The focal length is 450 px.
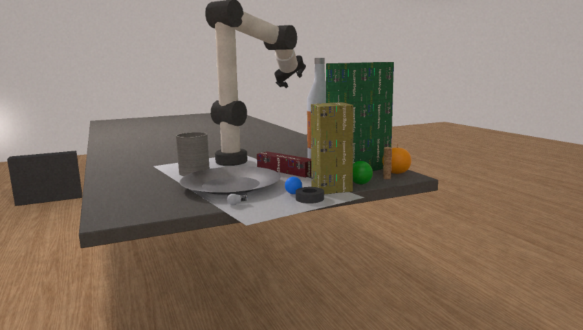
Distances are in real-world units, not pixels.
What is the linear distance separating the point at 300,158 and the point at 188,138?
0.977 ft

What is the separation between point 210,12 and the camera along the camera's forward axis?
1.236 m

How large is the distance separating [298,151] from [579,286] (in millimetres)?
1463

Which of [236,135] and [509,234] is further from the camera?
[509,234]

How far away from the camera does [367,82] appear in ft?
3.735

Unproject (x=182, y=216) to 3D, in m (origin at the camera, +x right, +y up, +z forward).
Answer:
(-0.216, -0.102, 0.890)

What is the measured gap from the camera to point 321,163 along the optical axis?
3.257 feet

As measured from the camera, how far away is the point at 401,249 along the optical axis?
239.5cm

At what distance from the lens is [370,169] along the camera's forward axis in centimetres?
106.6

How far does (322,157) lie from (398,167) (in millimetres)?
259

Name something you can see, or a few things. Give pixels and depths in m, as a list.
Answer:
- ball (293, 184): 0.996 m
- cylinder (387, 163): 1.116 m
- bulb (236, 199): 0.940 m
- box (332, 146): 0.991 m

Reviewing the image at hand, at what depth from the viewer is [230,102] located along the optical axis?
128.3 cm

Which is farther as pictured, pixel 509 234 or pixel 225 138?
pixel 509 234

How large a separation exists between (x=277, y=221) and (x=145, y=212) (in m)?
1.961

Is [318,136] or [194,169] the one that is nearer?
[318,136]

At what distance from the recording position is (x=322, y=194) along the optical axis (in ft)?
3.149

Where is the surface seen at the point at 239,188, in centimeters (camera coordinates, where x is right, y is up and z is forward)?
(-12.2, -5.6, 105.6)

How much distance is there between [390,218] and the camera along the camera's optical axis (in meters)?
2.857
